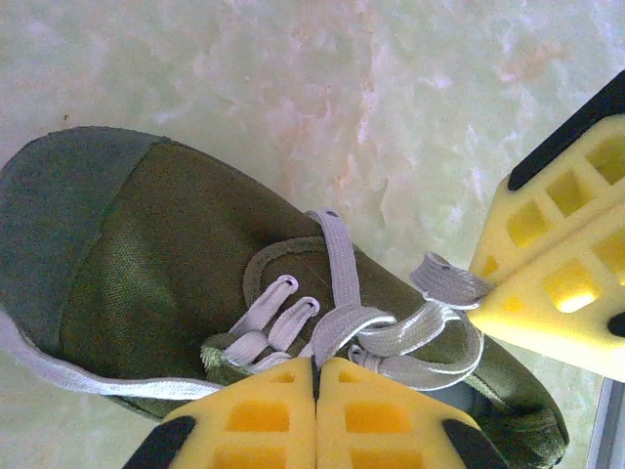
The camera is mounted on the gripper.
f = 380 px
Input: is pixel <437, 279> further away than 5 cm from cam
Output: yes
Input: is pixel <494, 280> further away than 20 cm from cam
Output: no
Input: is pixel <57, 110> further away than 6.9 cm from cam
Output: yes
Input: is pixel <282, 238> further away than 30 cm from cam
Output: no
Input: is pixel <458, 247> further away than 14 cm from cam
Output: yes
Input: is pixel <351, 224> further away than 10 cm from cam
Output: yes
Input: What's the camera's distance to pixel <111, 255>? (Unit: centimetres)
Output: 13.6 cm
